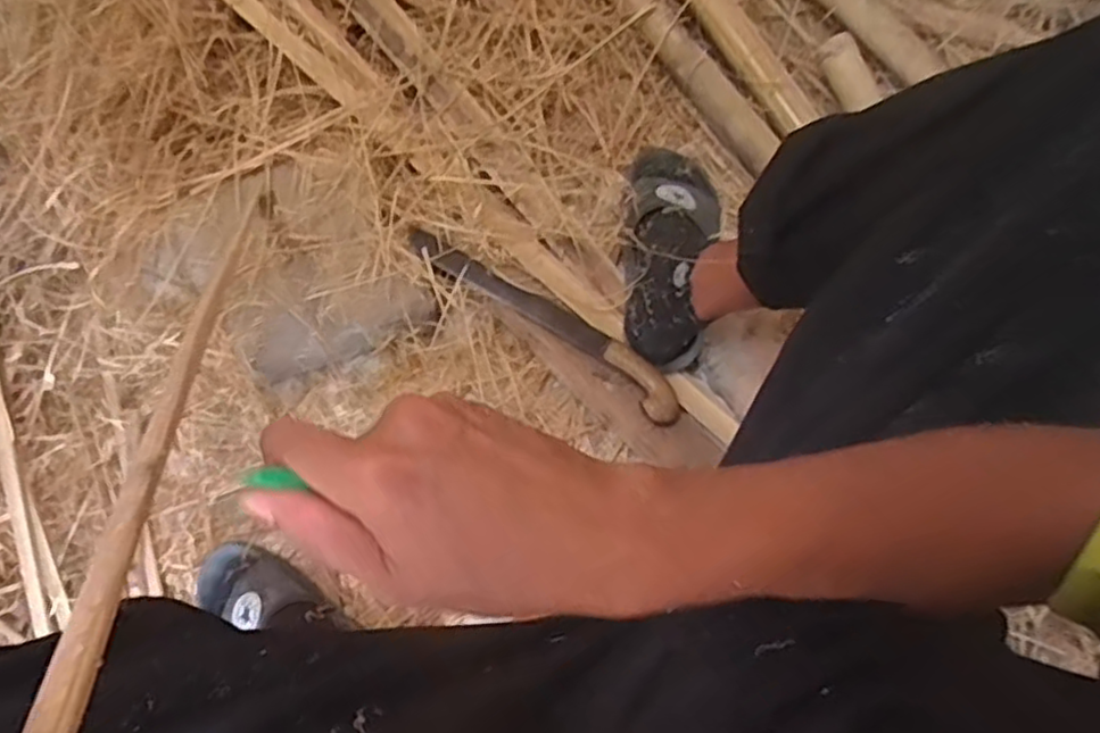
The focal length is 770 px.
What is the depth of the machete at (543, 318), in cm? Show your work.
Edge pixels: (416, 228), (681, 412)
Actual size: about 32.6 cm
Size in the image = sqrt((681 - 416)^2 + (412 - 228)^2) = 323 px
Distance = focal length * actual size / size in the image = 770 * 32.6 / 323 = 77.7 cm
